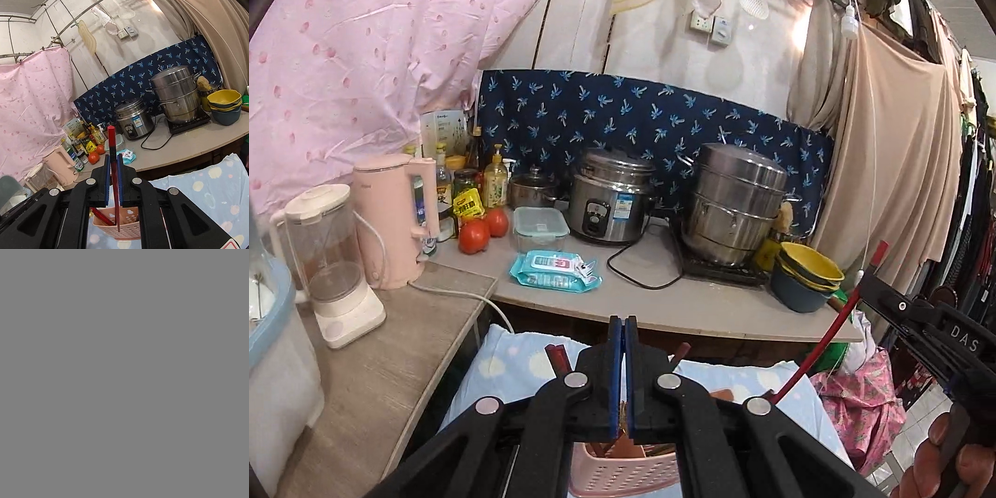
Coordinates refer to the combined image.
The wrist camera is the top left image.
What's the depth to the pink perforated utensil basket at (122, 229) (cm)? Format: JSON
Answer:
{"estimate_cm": 22.0}
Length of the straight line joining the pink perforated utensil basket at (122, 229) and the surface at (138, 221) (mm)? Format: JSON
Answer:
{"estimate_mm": 68}
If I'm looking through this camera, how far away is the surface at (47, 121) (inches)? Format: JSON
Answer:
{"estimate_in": 33.9}
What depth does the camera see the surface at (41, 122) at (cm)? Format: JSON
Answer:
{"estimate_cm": 76.9}
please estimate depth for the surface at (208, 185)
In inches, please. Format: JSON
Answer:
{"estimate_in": 12.2}
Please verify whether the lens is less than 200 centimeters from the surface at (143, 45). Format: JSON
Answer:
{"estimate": true}
